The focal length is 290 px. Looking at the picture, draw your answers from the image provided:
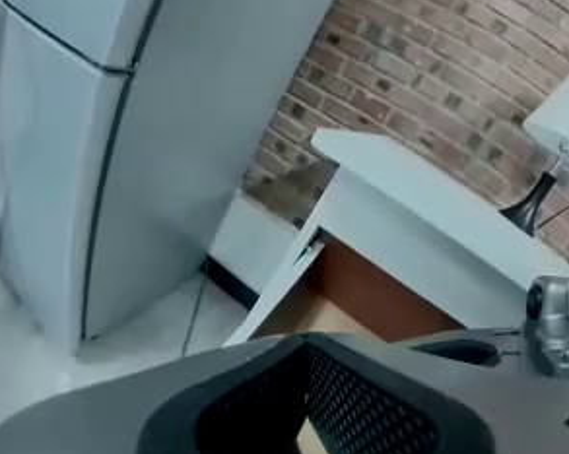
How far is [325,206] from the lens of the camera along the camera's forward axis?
0.290m

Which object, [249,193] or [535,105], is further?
[249,193]

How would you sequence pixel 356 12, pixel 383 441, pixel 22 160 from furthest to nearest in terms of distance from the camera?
1. pixel 356 12
2. pixel 22 160
3. pixel 383 441

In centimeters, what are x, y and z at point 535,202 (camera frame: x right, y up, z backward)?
(52.6, 3.9, -50.2)

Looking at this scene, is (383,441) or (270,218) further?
(270,218)

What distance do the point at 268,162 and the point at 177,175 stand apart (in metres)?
0.370

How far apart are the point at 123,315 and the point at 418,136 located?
0.909m

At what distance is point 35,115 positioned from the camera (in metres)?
0.356

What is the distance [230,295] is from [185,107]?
0.724 meters

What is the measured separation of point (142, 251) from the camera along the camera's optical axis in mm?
628

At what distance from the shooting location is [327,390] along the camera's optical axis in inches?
3.58

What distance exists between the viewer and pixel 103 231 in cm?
47.6

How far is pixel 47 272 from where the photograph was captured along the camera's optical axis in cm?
48.5

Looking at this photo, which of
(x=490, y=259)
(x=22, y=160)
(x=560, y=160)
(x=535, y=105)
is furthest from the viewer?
(x=535, y=105)

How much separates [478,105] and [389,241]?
605 millimetres

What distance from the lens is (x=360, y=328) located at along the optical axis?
1.280ft

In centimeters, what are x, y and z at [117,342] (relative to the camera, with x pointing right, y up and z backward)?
(-43.4, -30.9, -69.9)

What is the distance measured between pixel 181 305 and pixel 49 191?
0.580 metres

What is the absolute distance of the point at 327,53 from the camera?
2.363 ft

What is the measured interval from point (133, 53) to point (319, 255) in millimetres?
338

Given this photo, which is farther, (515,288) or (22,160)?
(22,160)

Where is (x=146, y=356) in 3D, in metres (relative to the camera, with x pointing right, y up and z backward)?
(-0.362, -0.347, -0.719)

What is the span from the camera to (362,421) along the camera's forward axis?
0.075 metres
